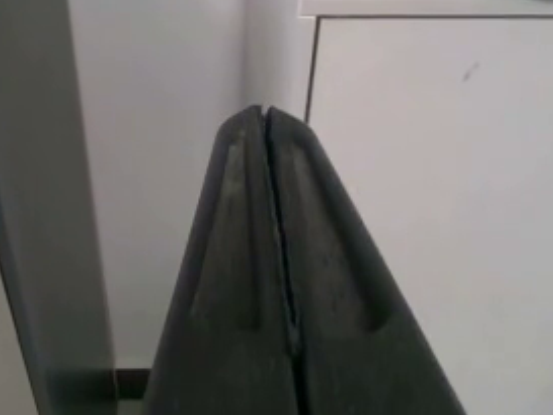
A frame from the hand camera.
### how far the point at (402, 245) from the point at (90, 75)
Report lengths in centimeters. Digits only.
35.7

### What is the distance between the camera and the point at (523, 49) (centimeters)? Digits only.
34.1

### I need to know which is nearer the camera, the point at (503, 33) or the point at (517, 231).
point at (503, 33)

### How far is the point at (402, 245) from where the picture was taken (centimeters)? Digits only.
43.0

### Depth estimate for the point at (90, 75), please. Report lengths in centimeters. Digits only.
62.4

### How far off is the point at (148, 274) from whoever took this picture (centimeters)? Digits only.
81.7

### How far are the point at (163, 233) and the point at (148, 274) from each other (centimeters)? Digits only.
7.3

